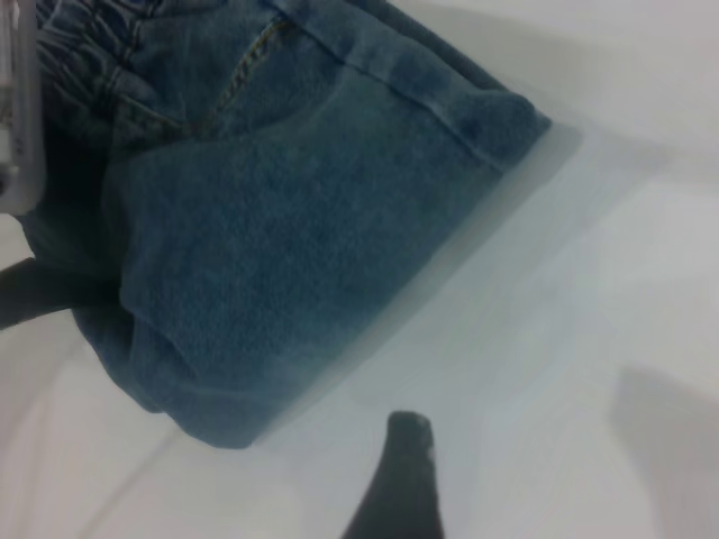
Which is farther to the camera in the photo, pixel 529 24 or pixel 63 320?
pixel 63 320

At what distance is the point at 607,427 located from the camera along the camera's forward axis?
0.25 m

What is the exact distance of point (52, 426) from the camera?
1.375 feet

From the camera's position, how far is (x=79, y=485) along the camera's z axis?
15.68 inches

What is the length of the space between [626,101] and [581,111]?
0.055 feet

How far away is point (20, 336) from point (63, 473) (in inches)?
3.88

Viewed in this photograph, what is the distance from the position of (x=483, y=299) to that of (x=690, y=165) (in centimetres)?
9.0

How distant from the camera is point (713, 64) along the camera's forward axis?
0.25 metres

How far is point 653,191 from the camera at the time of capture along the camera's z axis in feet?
0.83

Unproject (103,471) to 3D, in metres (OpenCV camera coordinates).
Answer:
(-0.140, 0.110, 0.387)

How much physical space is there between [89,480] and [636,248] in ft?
1.04

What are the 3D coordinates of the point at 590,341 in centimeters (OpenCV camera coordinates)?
(8.9, 2.5, 25.7)

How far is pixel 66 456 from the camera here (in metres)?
0.41

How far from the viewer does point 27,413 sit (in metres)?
0.43

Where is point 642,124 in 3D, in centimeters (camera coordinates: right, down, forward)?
(10.8, -5.7, 25.8)

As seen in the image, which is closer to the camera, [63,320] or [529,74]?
[529,74]

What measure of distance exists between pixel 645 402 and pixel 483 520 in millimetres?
177

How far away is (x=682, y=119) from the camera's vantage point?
9.82 inches

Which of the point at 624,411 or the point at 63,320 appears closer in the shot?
the point at 624,411

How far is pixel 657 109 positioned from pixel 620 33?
3.6 centimetres

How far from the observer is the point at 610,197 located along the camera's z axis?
261 mm
